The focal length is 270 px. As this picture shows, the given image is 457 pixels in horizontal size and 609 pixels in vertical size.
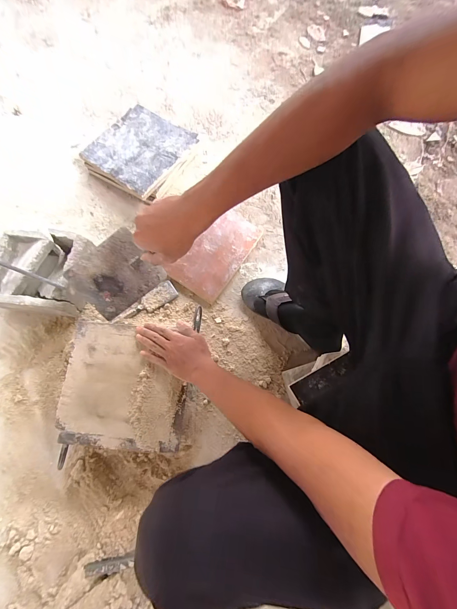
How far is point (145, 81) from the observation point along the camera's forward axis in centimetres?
93.7

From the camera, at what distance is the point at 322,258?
0.439 m

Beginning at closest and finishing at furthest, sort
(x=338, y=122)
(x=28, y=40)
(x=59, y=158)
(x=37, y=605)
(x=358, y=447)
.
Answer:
(x=358, y=447), (x=338, y=122), (x=37, y=605), (x=59, y=158), (x=28, y=40)

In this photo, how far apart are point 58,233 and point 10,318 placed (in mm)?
261

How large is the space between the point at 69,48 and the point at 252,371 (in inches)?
47.73

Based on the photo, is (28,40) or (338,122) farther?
(28,40)

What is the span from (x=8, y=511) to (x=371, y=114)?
970 mm

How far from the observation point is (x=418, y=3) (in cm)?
112.5

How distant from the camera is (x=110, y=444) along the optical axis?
1.670 ft

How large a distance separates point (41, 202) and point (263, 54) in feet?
2.942

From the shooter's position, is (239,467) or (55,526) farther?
(55,526)

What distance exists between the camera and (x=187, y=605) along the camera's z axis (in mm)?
226

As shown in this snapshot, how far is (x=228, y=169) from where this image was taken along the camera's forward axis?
341 mm

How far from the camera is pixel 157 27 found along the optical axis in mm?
994

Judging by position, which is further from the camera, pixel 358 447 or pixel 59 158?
pixel 59 158

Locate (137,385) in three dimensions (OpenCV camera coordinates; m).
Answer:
(-0.185, 0.169, 0.538)

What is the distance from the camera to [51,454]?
1.993 ft

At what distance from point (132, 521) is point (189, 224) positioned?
2.099ft

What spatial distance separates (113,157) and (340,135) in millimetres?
689

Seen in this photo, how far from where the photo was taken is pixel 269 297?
669 millimetres

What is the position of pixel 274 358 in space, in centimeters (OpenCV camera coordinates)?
(11.8, 14.1, 66.5)

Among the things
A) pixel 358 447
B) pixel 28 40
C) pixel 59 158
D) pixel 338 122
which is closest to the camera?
pixel 358 447

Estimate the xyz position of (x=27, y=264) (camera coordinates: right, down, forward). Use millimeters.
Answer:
(-481, -91, 663)
